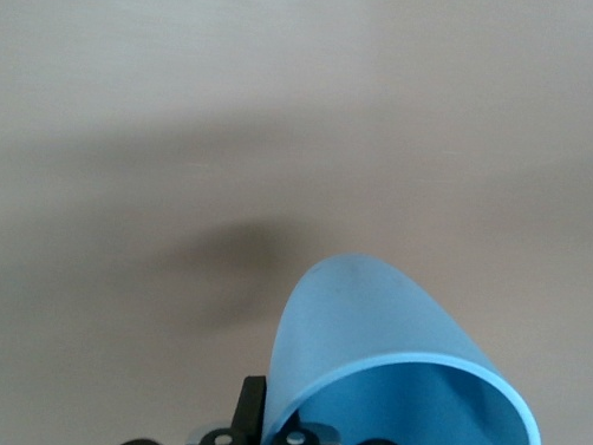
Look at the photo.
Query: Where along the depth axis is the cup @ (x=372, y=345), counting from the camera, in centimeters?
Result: That's 14.0 centimeters.
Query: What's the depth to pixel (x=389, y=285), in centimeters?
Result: 20.3 centimeters.
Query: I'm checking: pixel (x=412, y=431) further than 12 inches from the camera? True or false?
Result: false
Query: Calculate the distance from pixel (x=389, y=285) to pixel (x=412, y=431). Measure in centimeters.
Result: I get 6.2 centimeters.
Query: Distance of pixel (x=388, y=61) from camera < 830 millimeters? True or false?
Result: true
